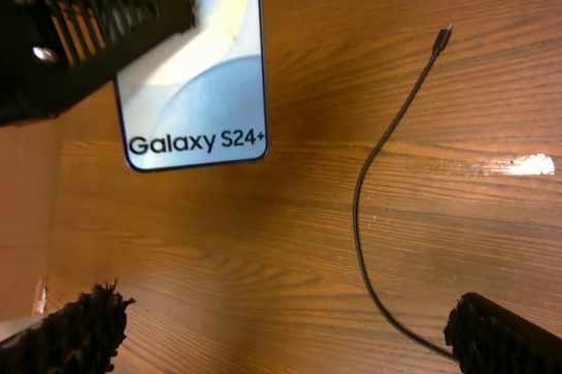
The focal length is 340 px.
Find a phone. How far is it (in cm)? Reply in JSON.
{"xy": [189, 88], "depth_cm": 17.1}
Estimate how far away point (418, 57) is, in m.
0.362
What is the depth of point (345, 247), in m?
0.390
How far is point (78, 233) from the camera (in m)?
0.677
